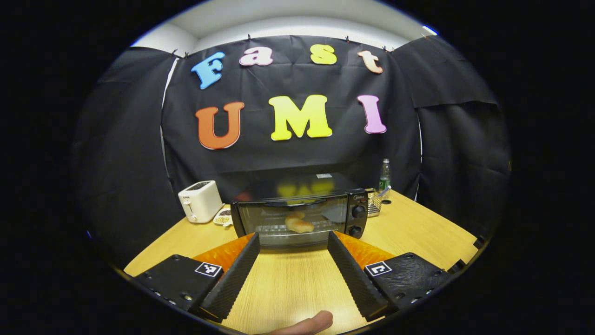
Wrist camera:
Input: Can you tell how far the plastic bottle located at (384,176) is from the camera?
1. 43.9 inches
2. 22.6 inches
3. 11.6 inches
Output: 2. 22.6 inches
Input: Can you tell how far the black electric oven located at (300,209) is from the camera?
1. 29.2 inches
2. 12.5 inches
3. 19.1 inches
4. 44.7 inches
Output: 2. 12.5 inches
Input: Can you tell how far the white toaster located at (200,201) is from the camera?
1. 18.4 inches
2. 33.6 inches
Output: 1. 18.4 inches
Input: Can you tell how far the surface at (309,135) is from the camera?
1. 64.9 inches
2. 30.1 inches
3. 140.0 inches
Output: 2. 30.1 inches
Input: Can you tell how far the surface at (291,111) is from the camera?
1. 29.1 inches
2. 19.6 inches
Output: 1. 29.1 inches
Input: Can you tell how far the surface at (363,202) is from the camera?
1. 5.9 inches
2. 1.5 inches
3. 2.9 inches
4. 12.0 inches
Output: 4. 12.0 inches
